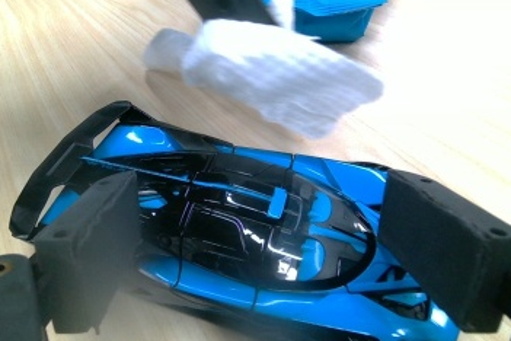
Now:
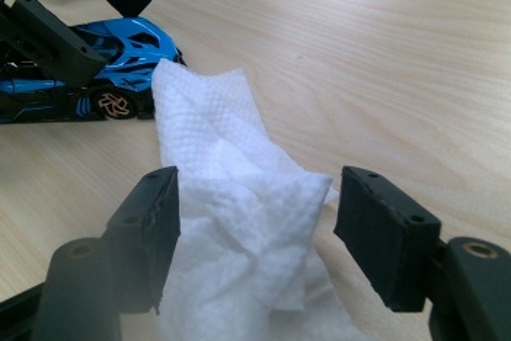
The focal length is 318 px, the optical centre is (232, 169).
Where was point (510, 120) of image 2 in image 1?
out of view
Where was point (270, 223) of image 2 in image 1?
out of view
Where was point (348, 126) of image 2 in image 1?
out of view
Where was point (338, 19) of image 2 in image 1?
out of view
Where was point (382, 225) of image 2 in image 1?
on the gripper
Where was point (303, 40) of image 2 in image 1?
out of view
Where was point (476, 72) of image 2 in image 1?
out of view
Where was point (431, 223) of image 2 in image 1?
on the gripper
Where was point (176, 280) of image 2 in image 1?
out of view
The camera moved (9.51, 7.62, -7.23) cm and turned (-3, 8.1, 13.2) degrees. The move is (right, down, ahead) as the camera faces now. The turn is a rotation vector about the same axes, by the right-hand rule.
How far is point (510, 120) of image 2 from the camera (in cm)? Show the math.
In image 1: out of view, so can't triangulate
Depth by eye ≈ 14.8 cm
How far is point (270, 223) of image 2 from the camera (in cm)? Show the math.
In image 1: out of view, so can't triangulate
Depth by eye ≈ 8.9 cm
